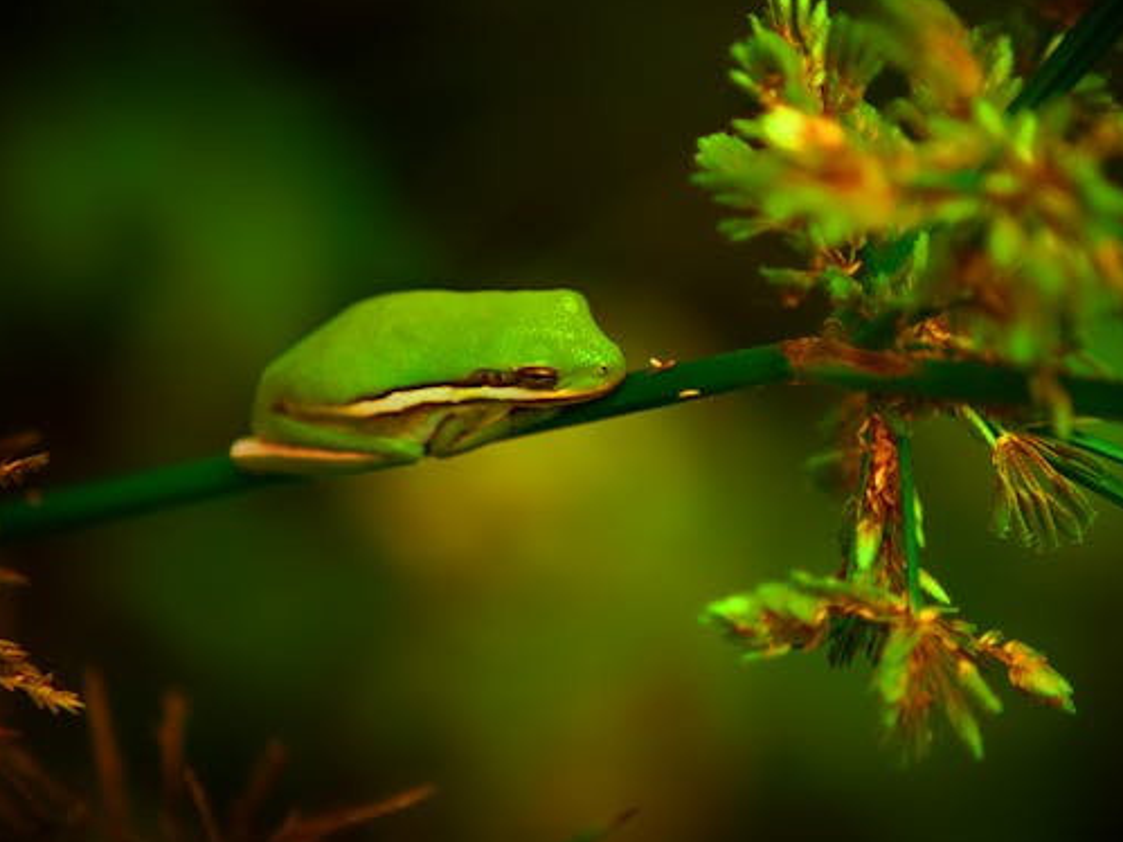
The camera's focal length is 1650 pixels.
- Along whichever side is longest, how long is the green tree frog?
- about 1.6in
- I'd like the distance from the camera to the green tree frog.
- about 6.9in
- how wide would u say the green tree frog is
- about 0.7in
